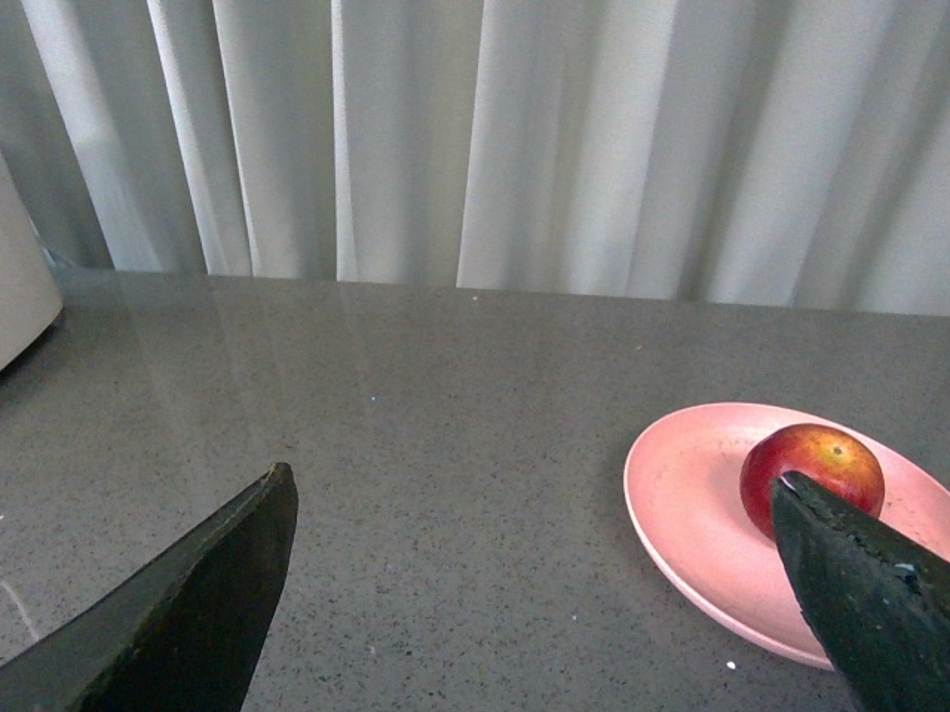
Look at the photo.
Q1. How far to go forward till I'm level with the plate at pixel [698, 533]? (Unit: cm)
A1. 21.2 cm more.

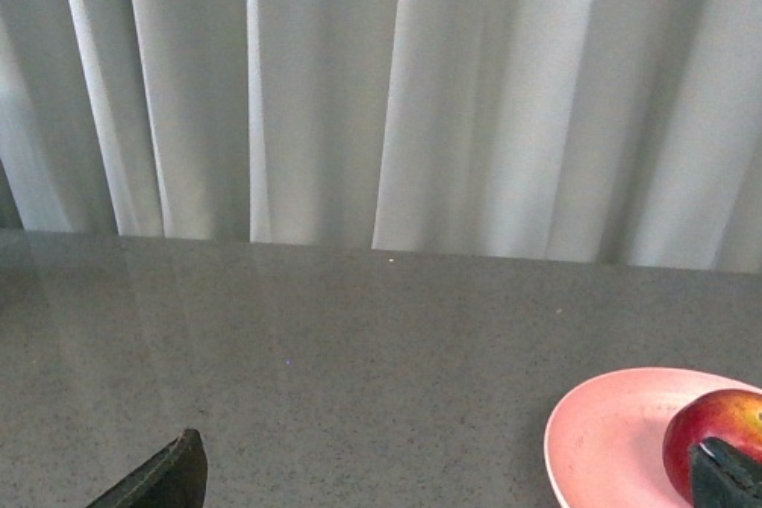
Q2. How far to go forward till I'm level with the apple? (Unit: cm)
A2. 21.0 cm more.

